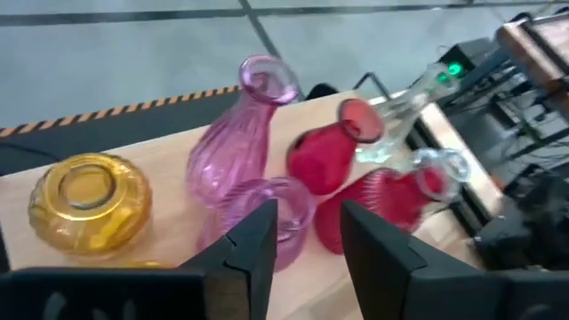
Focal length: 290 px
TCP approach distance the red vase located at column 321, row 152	0.158 m
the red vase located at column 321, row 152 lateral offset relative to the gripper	right: 0.022 m
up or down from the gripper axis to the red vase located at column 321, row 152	down
